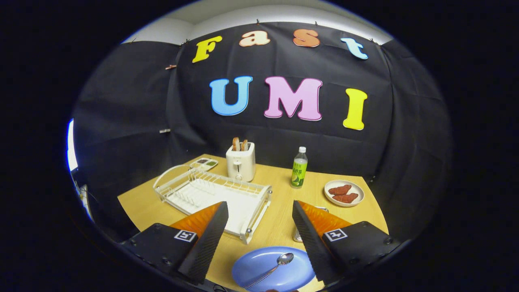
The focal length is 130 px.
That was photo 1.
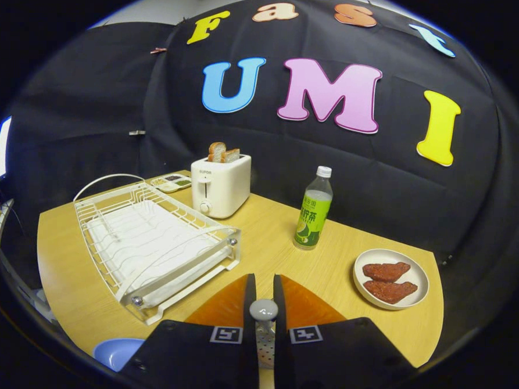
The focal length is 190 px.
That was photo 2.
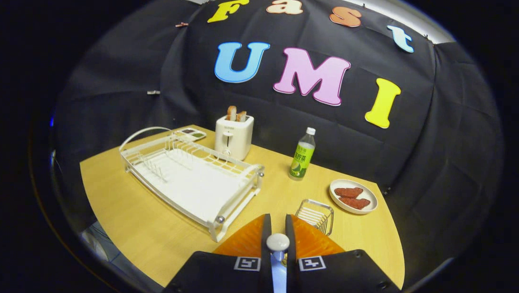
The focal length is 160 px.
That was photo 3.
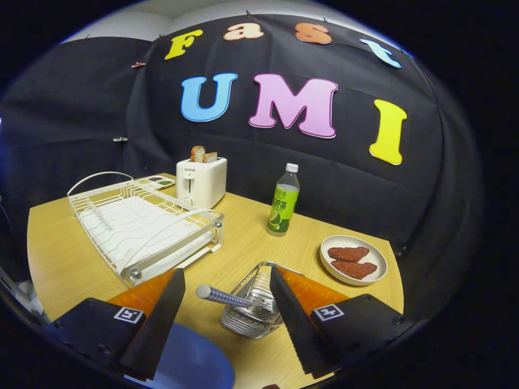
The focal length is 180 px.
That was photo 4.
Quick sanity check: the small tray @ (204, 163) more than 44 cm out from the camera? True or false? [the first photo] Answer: True
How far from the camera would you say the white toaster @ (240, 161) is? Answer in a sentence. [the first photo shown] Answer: The white toaster @ (240, 161) has a depth from the camera of 57 cm.
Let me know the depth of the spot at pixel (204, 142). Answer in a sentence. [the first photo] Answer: By my estimate, the spot at pixel (204, 142) is 94 cm from the camera.
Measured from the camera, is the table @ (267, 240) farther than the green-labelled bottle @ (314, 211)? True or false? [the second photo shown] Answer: True
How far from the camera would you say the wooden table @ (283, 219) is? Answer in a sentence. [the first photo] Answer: The distance between the lens and the wooden table @ (283, 219) is 39 cm.
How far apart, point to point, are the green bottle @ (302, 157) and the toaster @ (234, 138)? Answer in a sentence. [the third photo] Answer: A string stretched from the green bottle @ (302, 157) to the toaster @ (234, 138) would measure 25 cm.
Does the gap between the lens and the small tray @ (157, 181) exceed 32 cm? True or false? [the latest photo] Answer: True
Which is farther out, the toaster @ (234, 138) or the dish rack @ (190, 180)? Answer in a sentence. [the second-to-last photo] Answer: Looking at the toaster @ (234, 138) and the dish rack @ (190, 180), the one further back is the toaster.
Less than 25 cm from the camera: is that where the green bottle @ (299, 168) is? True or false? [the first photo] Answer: False
